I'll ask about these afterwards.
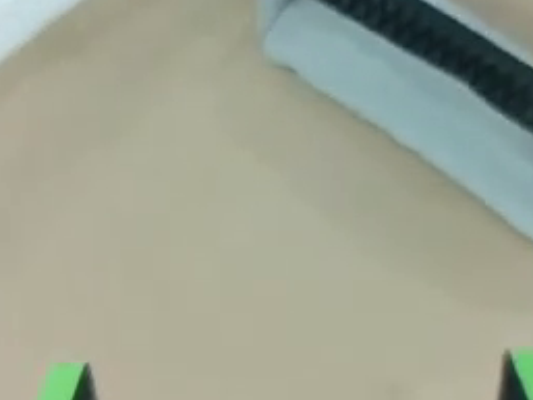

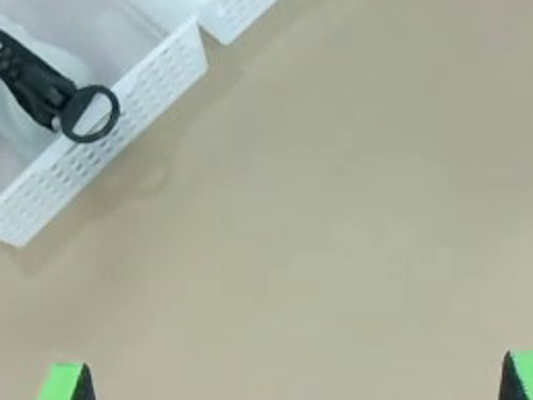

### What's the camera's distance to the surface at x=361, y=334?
464 millimetres.

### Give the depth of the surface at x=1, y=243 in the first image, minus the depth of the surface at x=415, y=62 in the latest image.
-73 millimetres.

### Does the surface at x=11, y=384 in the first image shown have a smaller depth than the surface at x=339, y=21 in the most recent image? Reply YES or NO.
YES.

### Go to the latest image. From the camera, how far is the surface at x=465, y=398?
438 millimetres.

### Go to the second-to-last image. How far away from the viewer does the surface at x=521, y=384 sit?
121 millimetres.

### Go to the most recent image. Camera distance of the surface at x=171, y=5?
514 millimetres.

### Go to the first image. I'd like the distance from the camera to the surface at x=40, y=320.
442 millimetres.

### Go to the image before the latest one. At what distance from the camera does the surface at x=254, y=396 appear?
411 millimetres.

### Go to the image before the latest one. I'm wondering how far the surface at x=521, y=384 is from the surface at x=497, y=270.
277 millimetres.

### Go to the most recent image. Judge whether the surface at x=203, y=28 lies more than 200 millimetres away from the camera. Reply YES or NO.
YES.

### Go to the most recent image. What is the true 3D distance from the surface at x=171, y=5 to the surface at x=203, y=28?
31 millimetres.

